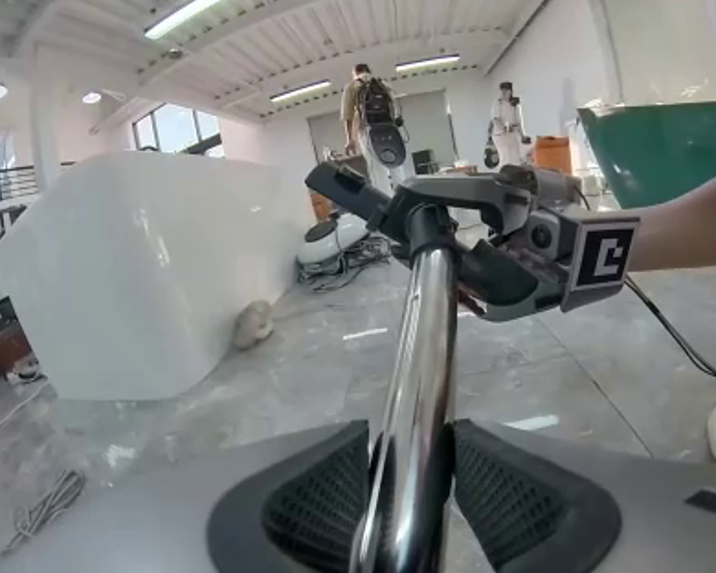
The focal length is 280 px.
Query: Need to know if the tube at x=419, y=419 is further from the camera than the spot at pixel x=401, y=193. (yes/no)
Result: no
Query: Need to know if the spot at pixel x=276, y=140 is further from the camera than the spot at pixel x=527, y=289. (yes/no)
Result: yes
Query: Need to know if the spot at pixel x=268, y=193 is further from the camera than the spot at pixel x=467, y=48. (yes/no)
Result: no
Query: Need to know if the spot at pixel x=625, y=87 is further from the camera than the spot at pixel x=584, y=127. (yes/no)
Result: yes
Query: What distance separates the tube at x=419, y=419 from the spot at pixel x=401, y=193?
Result: The distance is about 171 millimeters.
